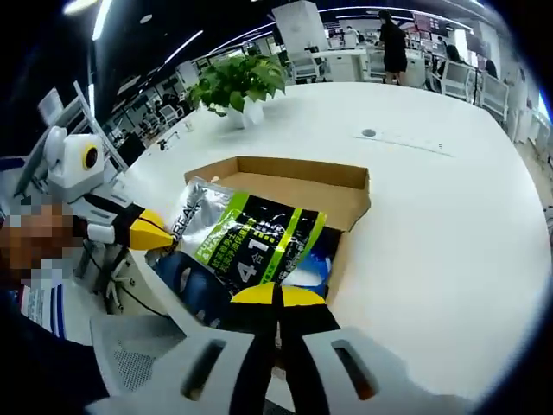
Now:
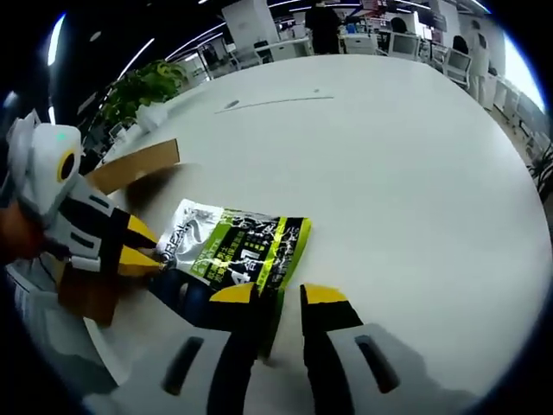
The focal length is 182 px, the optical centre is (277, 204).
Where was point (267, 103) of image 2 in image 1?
[406, 145]
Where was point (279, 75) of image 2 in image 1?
[389, 108]
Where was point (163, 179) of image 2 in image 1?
hidden
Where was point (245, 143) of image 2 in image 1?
[417, 188]
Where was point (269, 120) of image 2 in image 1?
[421, 168]
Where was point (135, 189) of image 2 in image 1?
hidden
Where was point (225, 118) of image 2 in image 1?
[374, 148]
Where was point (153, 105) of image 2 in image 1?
[252, 101]
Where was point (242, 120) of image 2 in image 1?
[396, 159]
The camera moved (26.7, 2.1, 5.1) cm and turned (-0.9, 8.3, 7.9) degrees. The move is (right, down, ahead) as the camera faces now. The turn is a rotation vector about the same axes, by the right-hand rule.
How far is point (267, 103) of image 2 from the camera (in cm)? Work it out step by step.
In image 1: (406, 145)
Lens distortion: too large to triangulate
Depth by eye ≈ 34.2 cm
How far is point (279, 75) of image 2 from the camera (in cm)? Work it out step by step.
In image 1: (389, 108)
Lens distortion: too large to triangulate
Depth by eye ≈ 48.7 cm
